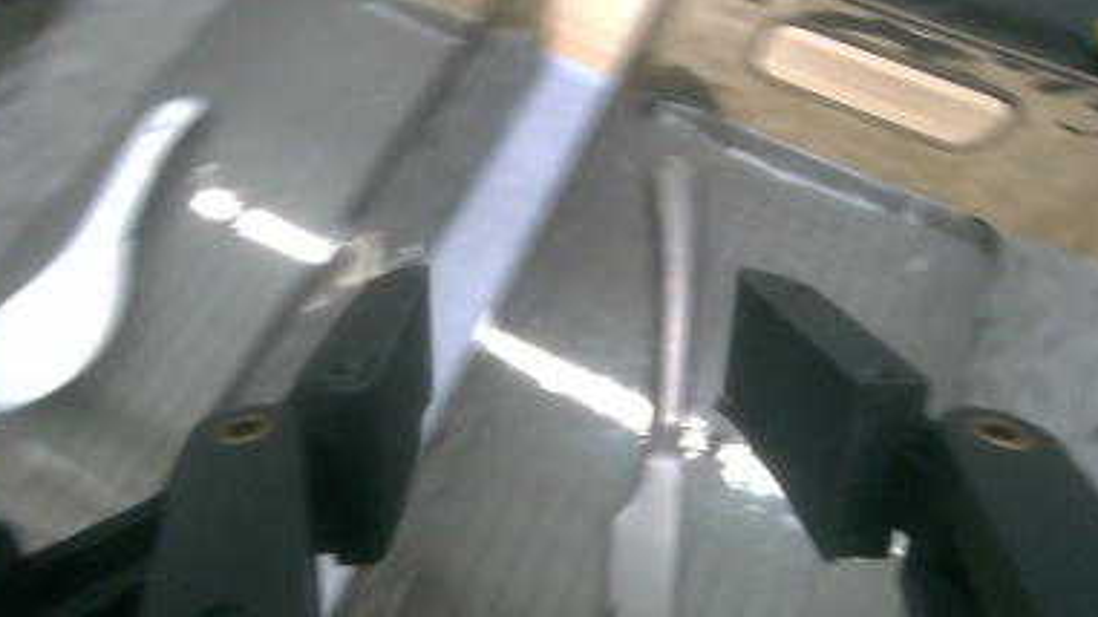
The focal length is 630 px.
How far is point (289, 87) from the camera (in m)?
0.27
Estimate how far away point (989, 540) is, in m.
0.05
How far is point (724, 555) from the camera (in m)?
0.21
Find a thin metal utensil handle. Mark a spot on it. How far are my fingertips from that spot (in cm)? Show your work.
Where the fingertips would meet: at (572, 319), depth ≈ 11.2 cm
Thin metal utensil handle: at (675, 174), depth ≈ 24.7 cm
Ahead = object depth - fingertip depth = 24.7 - 11.2 = 13.5 cm
Right of the fingertips ≈ 5.2 cm
Down from the fingertips ≈ -4.7 cm
Total distance = √(ahead² + right² + down²) = √(13.5² + 5.2² + (-4.7)²) = 15.2 cm
